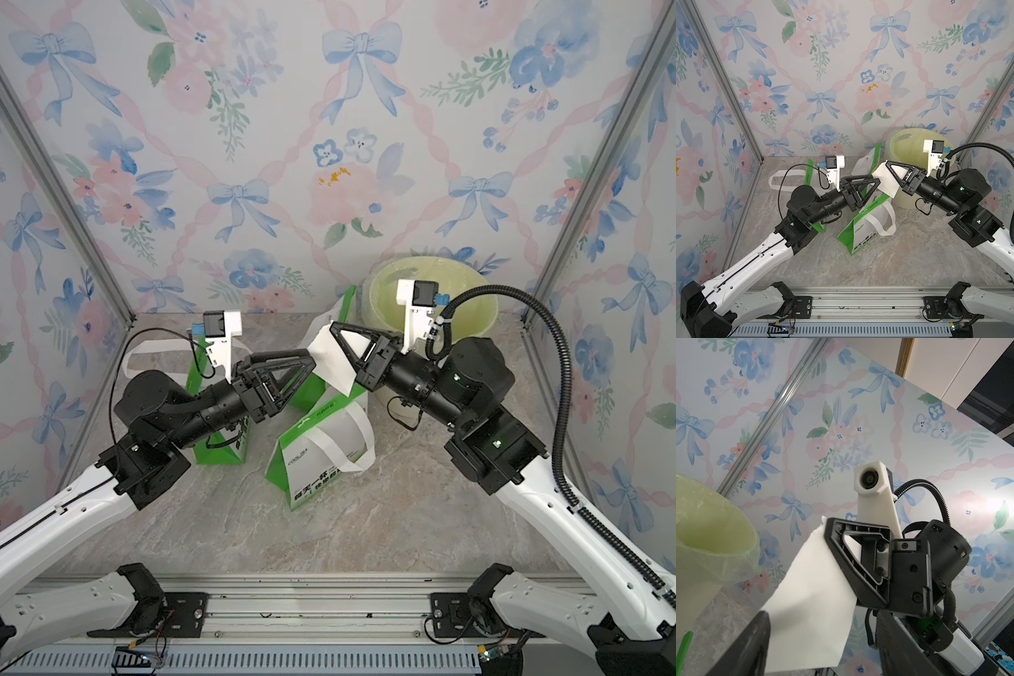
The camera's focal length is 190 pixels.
the receipt located at column 815, row 595 sideways distance from gripper = Left: 5 millimeters
the receipt located at column 815, row 595 forward separation from the jaw tips along the approach axis = 17 millimeters
